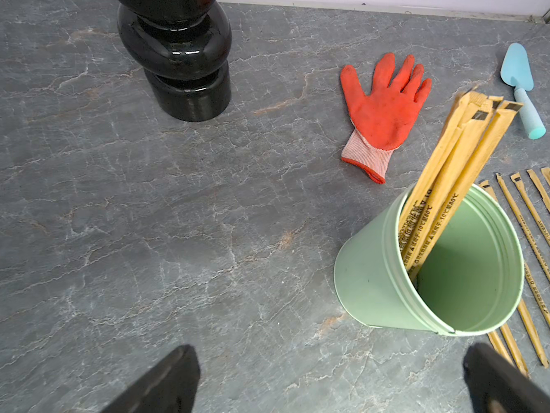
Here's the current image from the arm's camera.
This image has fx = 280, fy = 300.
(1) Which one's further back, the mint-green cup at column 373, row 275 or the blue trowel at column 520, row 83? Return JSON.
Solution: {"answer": "blue trowel"}
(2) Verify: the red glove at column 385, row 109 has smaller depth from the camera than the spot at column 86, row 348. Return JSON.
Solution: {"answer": false}
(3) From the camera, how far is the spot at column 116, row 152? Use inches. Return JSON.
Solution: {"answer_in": 13.9}
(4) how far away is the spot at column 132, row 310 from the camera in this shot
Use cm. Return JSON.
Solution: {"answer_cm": 30.0}
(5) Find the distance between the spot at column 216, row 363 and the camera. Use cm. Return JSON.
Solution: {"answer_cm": 28.7}
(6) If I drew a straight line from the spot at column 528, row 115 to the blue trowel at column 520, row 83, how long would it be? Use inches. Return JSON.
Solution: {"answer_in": 3.3}
